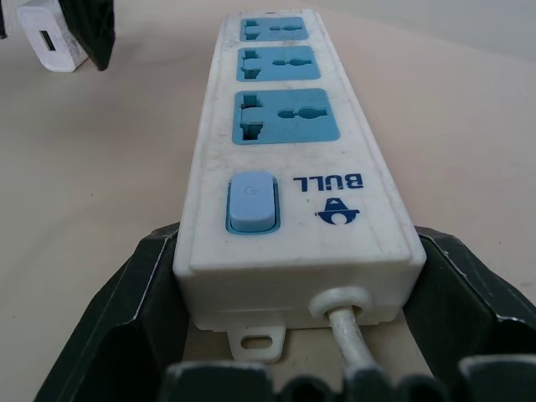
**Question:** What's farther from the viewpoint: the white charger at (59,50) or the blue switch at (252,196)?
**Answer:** The white charger is further.

